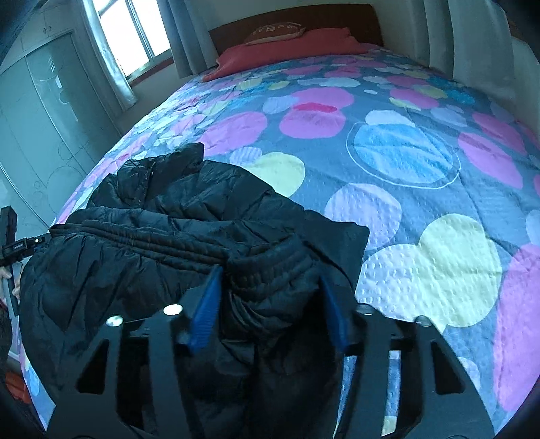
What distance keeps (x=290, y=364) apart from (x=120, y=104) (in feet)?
8.039

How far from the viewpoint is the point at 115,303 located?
137 millimetres

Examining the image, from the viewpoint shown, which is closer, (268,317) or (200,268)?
(268,317)

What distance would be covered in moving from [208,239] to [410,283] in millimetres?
158

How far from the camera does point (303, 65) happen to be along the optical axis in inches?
26.49

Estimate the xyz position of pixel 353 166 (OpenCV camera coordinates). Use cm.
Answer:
(9.5, -6.0, 22.0)

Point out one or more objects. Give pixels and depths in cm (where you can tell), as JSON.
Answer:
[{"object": "jacket", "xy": [162, 209]}, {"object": "glass-front wardrobe", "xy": [40, 118]}, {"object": "bed cover", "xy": [405, 152], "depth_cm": 21.3}, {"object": "window", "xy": [128, 30]}, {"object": "wooden headboard", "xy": [303, 17]}, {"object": "red pillow", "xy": [287, 50], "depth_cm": 84.6}]

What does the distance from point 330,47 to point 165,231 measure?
118.5cm

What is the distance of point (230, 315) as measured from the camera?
10.9cm

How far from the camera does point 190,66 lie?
1200mm

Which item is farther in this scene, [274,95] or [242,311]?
[274,95]

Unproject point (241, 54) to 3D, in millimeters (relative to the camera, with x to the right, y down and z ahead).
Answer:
(-172, -971, 931)

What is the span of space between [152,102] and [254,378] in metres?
2.282

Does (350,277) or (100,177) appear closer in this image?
(350,277)

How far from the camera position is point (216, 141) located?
0.355 meters

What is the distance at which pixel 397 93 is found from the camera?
337mm

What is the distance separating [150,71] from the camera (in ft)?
4.383

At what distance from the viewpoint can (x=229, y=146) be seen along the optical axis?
1.076ft
